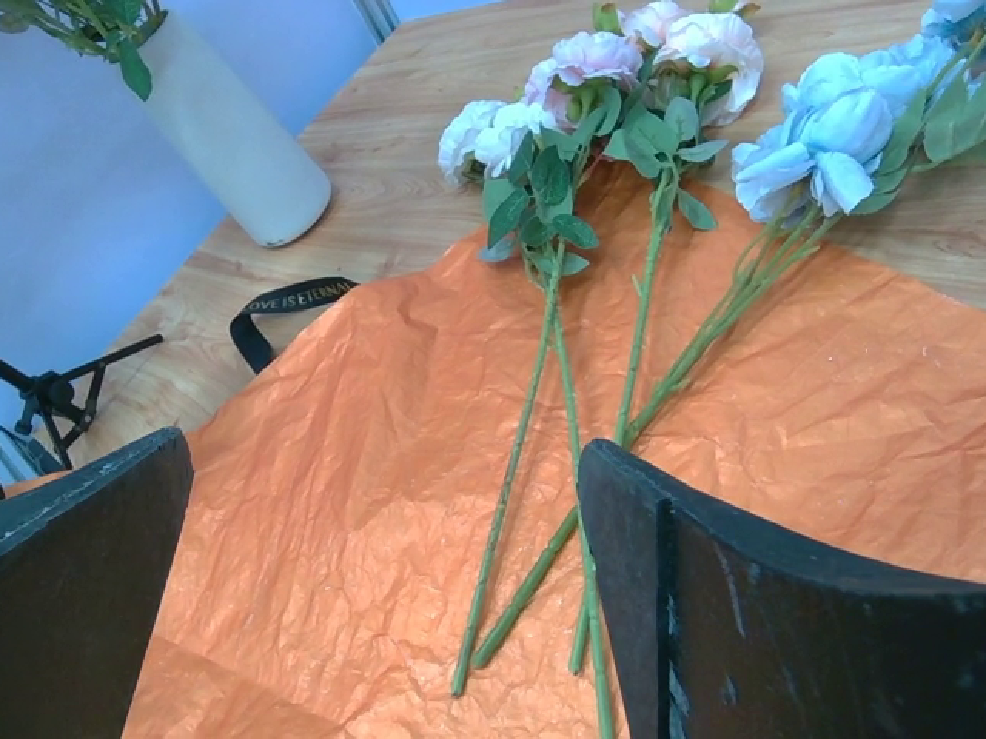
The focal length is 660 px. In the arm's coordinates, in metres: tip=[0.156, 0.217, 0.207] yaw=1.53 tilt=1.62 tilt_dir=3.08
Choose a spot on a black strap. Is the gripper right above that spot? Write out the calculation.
Black strap: pixel (311, 293)
Going straight down, the gripper lands at: (616, 690)
Gap right in the picture ≈ -0.189 m
Gap up in the picture ≈ 0.343 m
Picture right, in the arm's axes = (cos(yaw), sin(yaw)) = (cos(1.53), sin(1.53)) = (0.041, 0.999)
Picture up, in the arm's axes = (-sin(yaw), cos(yaw)) = (-0.999, 0.041)
Move = gap right · picture right + gap up · picture up = -0.189 · (0.041, 0.999) + 0.343 · (-0.999, 0.041) = (-0.350, -0.175) m
Target = tip + move = (0.156, 0.217) + (-0.350, -0.175) = (-0.194, 0.042) m
Length of the move = √((-0.350)² + (-0.175)²) = 0.391 m
Lined up (within 0.02 m)? 0.391 ≥ 0.02, so no
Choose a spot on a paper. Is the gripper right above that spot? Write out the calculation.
Paper: pixel (865, 422)
Going straight down, the gripper lands at: (616, 690)
Gap right in the picture ≈ 0.132 m
Gap up in the picture ≈ 0.093 m
Picture right, in the arm's axes = (cos(yaw), sin(yaw)) = (cos(1.53), sin(1.53)) = (0.041, 0.999)
Picture up, in the arm's axes = (-sin(yaw), cos(yaw)) = (-0.999, 0.041)
Move = gap right · picture right + gap up · picture up = 0.132 · (0.041, 0.999) + 0.093 · (-0.999, 0.041) = (-0.087, 0.136) m
Target = tip + move = (0.156, 0.217) + (-0.087, 0.136) = (0.069, 0.353) m
Length of the move = √((-0.087)² + 0.136²) = 0.161 m
Lined up (within 0.02 m)? 0.161 ≥ 0.02, so no
